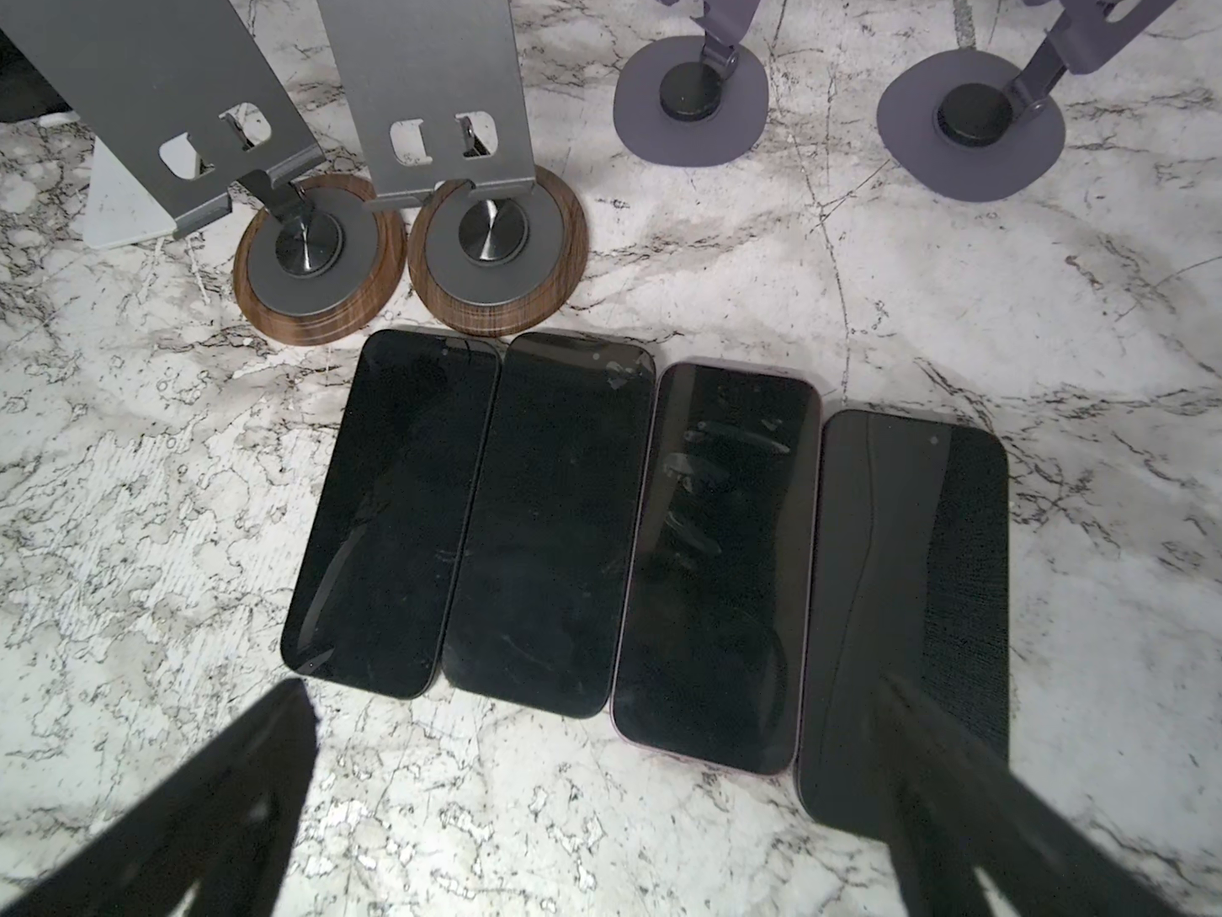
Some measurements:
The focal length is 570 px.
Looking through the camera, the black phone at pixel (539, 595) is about 233 mm away.
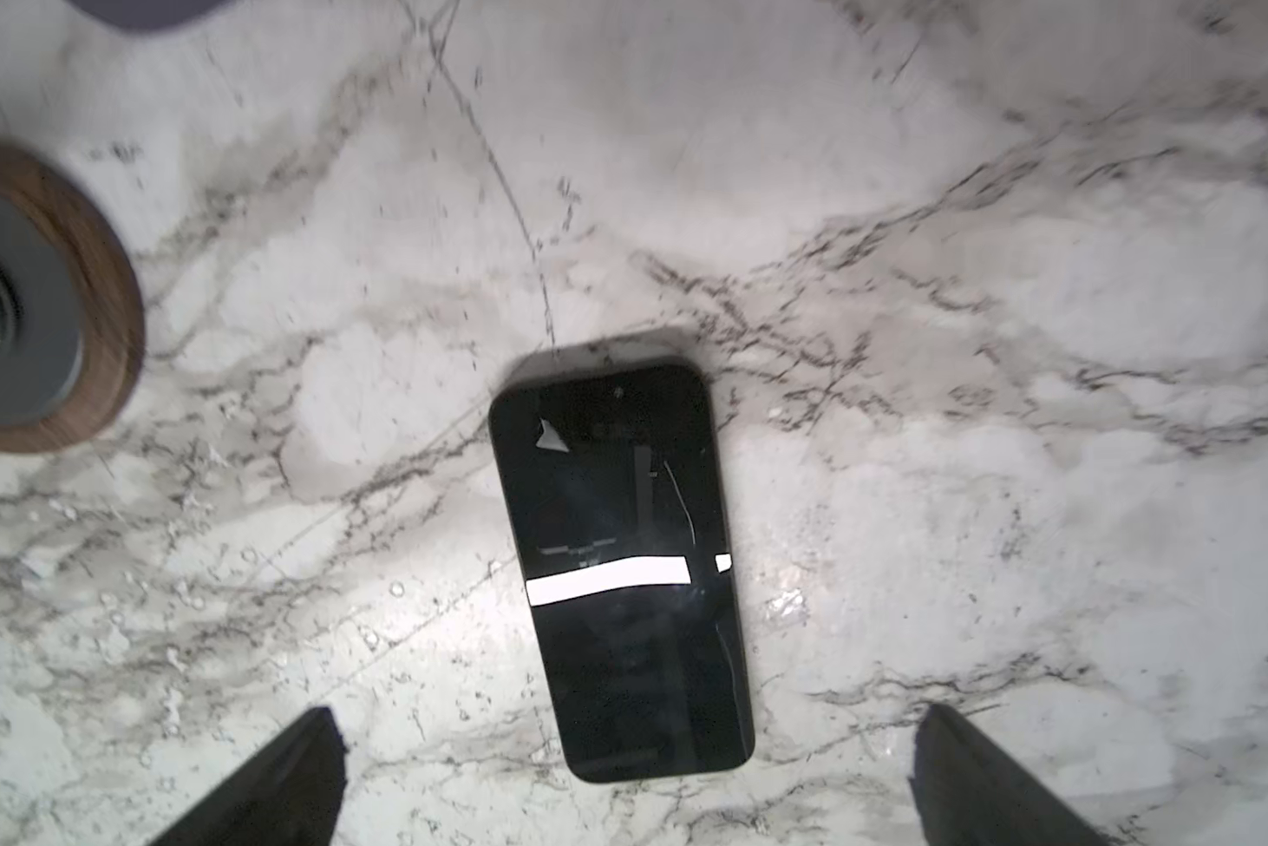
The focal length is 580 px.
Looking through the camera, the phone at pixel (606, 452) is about 183 mm away.
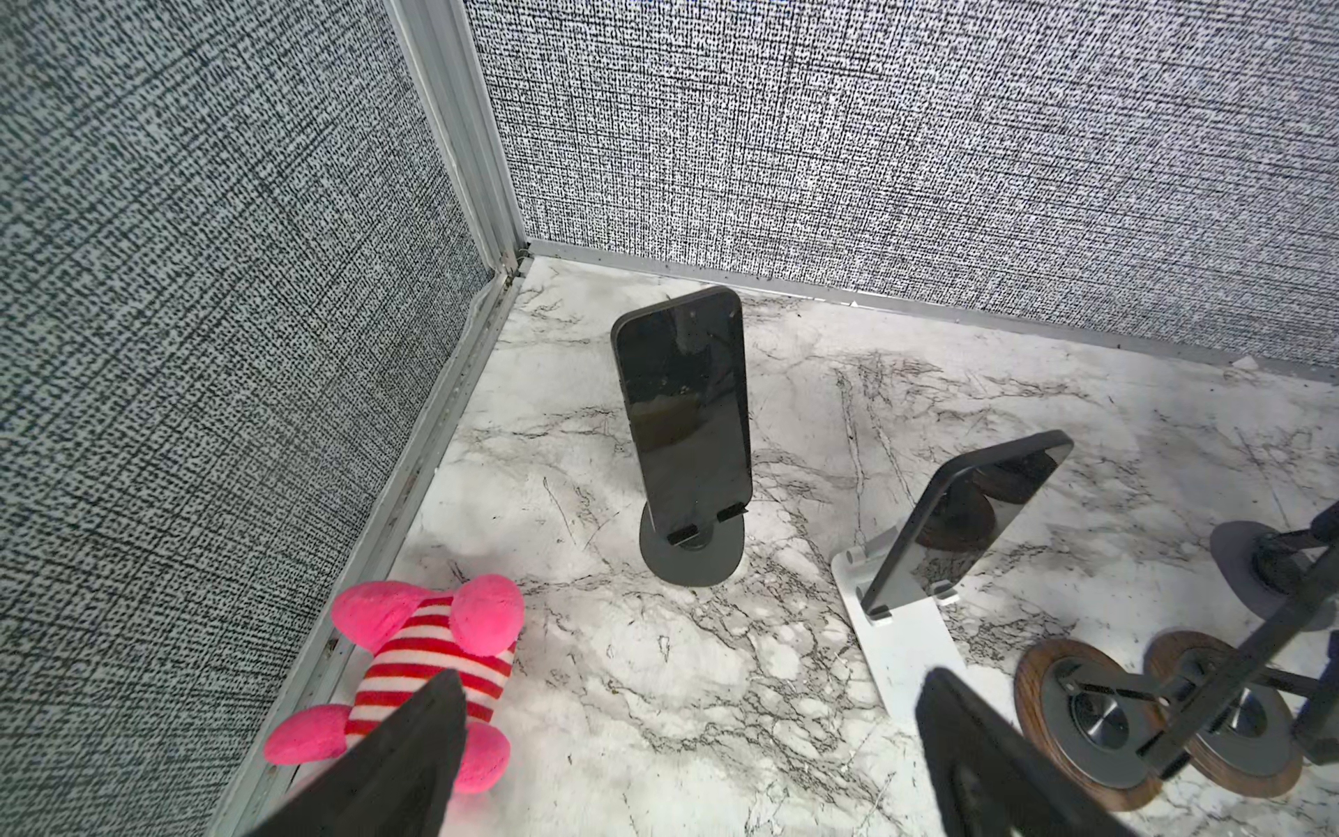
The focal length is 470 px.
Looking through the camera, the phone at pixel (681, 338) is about 240 mm away.
